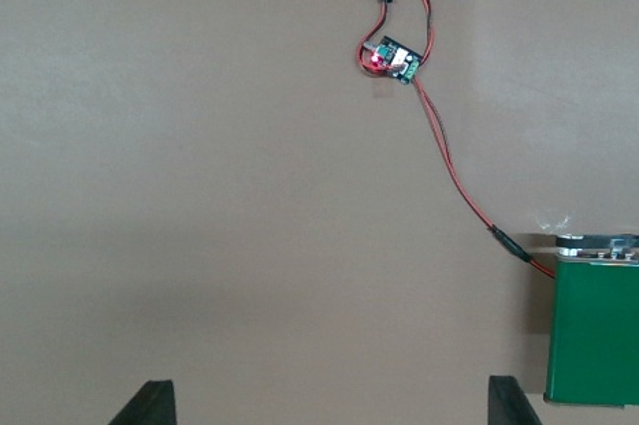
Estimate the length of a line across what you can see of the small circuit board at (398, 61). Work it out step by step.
True span ≈ 5.4 cm
Edge pixels: (373, 46), (415, 71)
Apparent span = √((415 - 373)² + (71 - 46)²) = 49 px
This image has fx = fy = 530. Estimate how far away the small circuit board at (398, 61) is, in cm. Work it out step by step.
Depth = focal length × true span / apparent span = 530 × 5.4 / 49 = 58.4 cm
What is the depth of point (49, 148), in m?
0.588
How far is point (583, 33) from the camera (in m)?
0.589
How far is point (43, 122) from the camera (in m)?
0.586
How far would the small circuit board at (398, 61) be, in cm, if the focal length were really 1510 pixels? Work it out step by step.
Depth = focal length × true span / apparent span = 1510 × 5.4 / 49 = 166.4 cm
